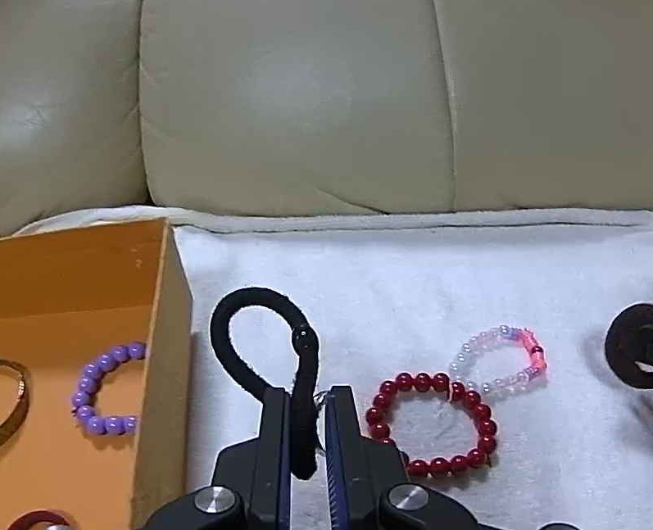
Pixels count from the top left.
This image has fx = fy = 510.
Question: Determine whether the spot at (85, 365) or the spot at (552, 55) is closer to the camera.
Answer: The spot at (85, 365).

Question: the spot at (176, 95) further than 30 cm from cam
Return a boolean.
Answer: True

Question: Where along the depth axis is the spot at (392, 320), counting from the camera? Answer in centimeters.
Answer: 29.2 cm.

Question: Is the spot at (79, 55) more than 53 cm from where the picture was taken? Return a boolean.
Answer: False

